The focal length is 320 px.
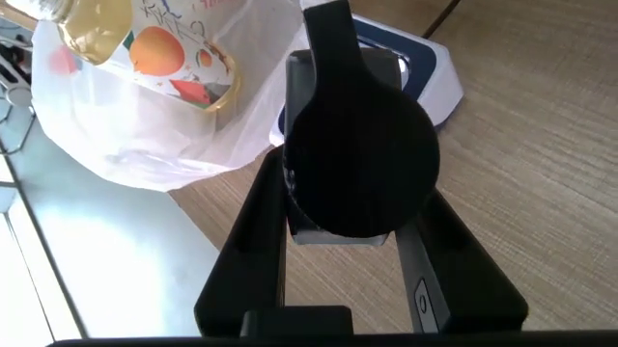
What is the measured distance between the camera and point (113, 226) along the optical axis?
1.614 metres

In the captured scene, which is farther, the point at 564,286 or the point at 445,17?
the point at 445,17

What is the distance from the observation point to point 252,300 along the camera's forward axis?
0.074 meters

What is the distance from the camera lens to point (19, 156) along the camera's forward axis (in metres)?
2.363

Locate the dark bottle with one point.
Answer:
[357, 165]

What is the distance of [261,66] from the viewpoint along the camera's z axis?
0.296 m

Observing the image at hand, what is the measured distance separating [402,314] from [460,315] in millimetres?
135

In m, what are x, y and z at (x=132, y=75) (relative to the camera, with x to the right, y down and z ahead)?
(-0.143, -0.078, 0.253)

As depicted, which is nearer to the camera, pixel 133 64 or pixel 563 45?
pixel 563 45

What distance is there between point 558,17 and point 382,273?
183mm

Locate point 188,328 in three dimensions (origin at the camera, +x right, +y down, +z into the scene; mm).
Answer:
(-481, 620, 1248)

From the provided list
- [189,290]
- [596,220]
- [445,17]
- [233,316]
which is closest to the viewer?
[233,316]

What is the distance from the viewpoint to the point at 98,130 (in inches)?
11.33

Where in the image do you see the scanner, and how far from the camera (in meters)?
(431, 71), 0.165 meters

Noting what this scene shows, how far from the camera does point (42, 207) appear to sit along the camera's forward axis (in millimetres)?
2019

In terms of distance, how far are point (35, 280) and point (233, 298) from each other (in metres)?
2.423

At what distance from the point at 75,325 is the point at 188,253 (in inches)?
31.79

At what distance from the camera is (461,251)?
0.081m

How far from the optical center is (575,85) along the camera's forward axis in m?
0.171
